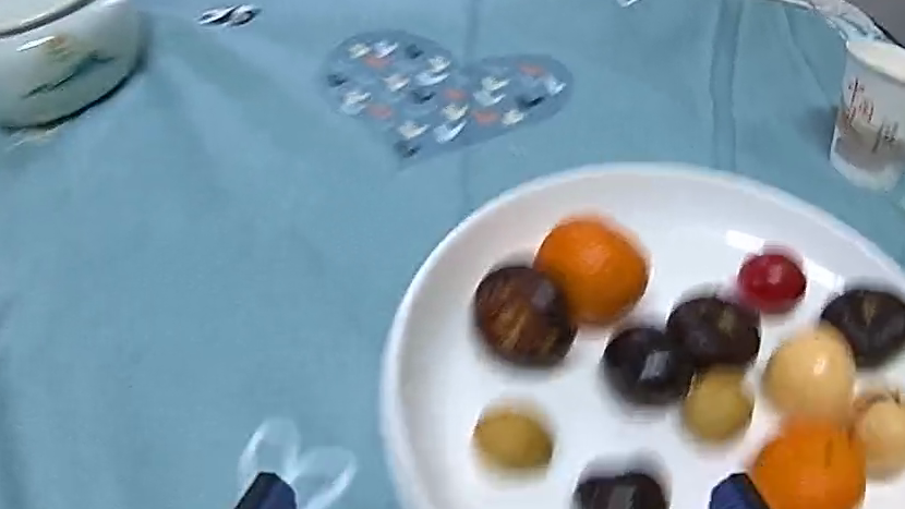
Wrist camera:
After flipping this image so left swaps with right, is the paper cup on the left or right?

left

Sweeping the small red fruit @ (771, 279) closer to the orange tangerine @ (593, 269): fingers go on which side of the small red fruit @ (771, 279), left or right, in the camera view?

right

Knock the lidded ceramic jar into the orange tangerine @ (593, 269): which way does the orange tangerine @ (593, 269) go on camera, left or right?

right

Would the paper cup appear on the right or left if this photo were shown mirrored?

left

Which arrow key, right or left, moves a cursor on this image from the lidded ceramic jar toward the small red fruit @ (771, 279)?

right

